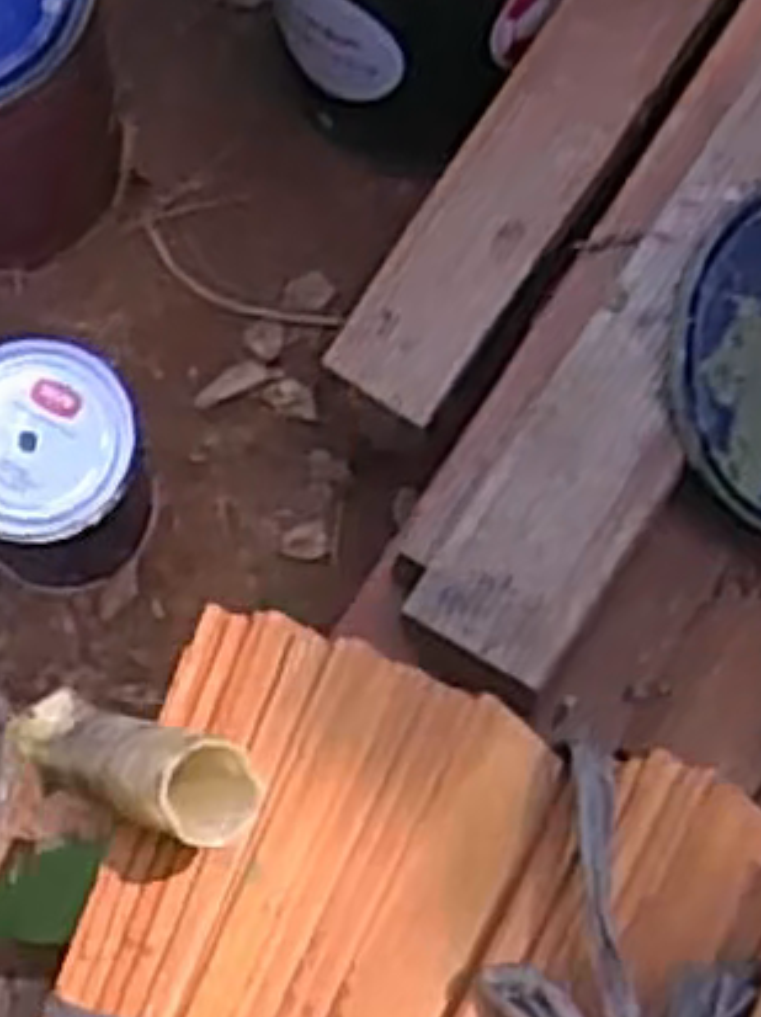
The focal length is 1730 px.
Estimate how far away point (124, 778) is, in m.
0.507
